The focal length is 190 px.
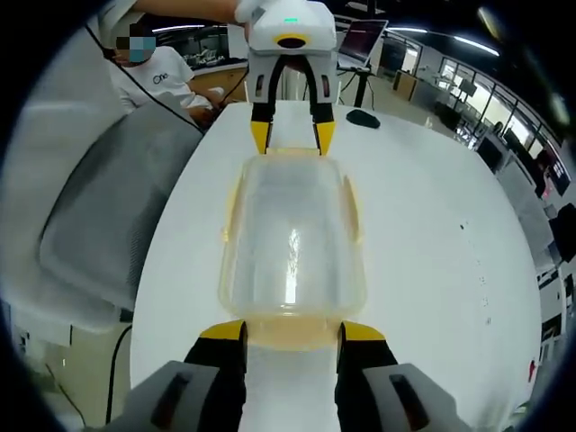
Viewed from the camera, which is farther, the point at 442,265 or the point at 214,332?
the point at 442,265

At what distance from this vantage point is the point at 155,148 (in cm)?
29.4

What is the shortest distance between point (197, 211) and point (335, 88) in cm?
26.4

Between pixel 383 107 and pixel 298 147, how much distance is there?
329.2cm

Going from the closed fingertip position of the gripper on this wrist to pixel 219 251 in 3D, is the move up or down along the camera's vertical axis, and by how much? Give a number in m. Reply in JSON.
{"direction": "up", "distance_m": 0.026}

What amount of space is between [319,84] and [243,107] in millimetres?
464

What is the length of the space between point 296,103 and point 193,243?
536mm

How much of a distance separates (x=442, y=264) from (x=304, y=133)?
400 millimetres

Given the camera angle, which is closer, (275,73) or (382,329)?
(275,73)

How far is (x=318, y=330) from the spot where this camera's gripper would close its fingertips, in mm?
22

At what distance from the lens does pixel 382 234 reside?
0.876 feet

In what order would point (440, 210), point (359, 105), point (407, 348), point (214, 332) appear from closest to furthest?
1. point (214, 332)
2. point (407, 348)
3. point (440, 210)
4. point (359, 105)

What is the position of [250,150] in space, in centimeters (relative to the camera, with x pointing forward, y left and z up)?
(36.7, 8.1, 16.6)

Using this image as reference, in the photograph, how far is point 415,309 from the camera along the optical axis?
205 millimetres

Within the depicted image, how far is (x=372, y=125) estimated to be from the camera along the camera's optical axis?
17.50 inches

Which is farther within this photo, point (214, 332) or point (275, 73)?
point (275, 73)

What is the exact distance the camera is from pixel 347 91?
8.020ft

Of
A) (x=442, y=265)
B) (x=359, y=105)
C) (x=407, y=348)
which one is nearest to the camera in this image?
(x=407, y=348)

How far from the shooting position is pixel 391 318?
0.659ft

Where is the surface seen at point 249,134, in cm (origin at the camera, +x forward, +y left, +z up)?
(40.4, 9.4, 22.8)

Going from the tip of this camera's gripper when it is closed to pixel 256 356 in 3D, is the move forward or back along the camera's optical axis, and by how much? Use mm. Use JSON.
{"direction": "forward", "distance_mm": 50}

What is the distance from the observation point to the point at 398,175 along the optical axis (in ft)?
1.128

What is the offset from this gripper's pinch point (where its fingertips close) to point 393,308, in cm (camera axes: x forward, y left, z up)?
(8.0, -12.7, -4.8)

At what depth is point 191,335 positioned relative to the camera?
185 millimetres

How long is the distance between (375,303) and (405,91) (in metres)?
5.117

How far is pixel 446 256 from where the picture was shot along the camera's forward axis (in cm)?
24.7

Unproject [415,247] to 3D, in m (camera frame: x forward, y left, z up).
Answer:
(0.256, -0.203, -0.029)
